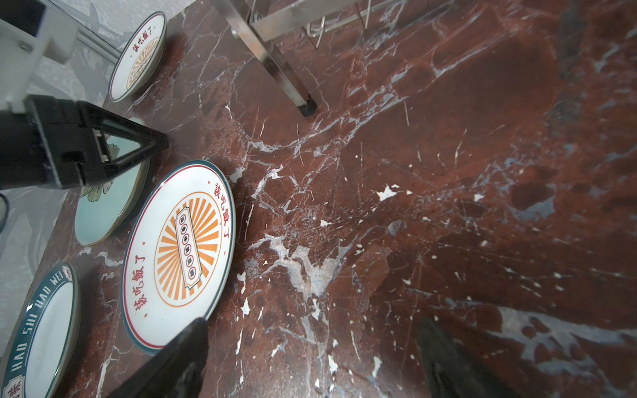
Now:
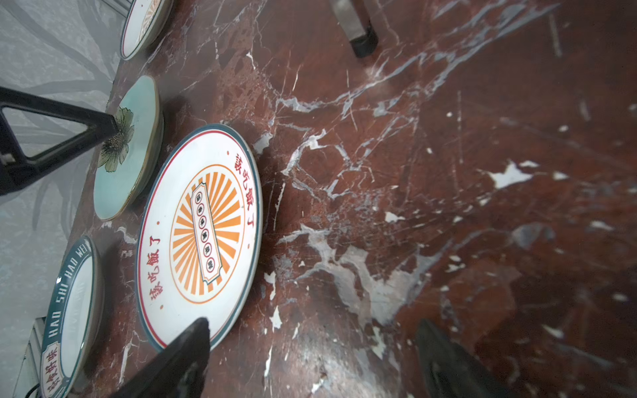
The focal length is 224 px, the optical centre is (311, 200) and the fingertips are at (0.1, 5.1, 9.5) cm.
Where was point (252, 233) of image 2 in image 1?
[228, 243]
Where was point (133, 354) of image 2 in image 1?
[112, 368]
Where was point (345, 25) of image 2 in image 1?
[292, 97]
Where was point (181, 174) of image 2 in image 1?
[166, 201]
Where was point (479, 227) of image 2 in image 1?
[371, 225]
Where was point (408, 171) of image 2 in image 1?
[334, 192]
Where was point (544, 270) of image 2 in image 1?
[402, 247]
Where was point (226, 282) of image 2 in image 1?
[205, 284]
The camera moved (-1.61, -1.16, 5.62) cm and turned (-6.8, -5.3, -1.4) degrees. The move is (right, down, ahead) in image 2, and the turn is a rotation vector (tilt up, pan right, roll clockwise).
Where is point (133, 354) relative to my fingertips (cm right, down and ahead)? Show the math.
Match in image 1: (112, 368)
Lens distortion: small
Corrected for the turn = (112, 368) rotated by (6.8, 5.3, 1.4) degrees = (155, 316)
Parallax in y = 316 - 354 = -38 px
Pixels from centre = 316 - 200 = 116 px
Depth = (focal length * move down - pixels from centre * move ahead) / parallax = (224 * (-1.16) - 116 * 5.62) / (-38) = (-259.84 - 651.92) / (-38) = -911.76 / (-38) = 24.0 cm
Right of the camera: about -19.1 cm
Down from the camera: about 15.5 cm
From the fingertips = (right, down, depth) - fingertips = (-19.1, 15.5, 24.0) - (0.1, 5.1, 9.5) = (-19.2, 10.4, 14.5) cm
Would the fingertips close on that exact spot? no
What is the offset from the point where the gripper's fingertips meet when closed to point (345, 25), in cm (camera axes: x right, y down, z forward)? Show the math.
Match in image 1: (292, 97)
Lens distortion: small
Corrected for the turn = (292, 97) rotated by (6.8, 5.3, 1.4) degrees = (315, 63)
Parallax in y = 63 - 25 = 38 px
Pixels from centre = 63 - 200 = -137 px
Depth = (focal length * move down - pixels from centre * move ahead) / parallax = (224 * (-1.16) - (-137) * 5.62) / 38 = (-259.84 - (-769.94)) / 38 = 510.1 / 38 = 13.4 cm
Right of the camera: about 2.1 cm
Down from the camera: about -9.8 cm
From the fingertips = (right, down, depth) - fingertips = (2.1, -9.8, 13.4) - (0.1, 5.1, 9.5) = (2.0, -14.9, 3.9) cm
Would the fingertips close on that exact spot? no
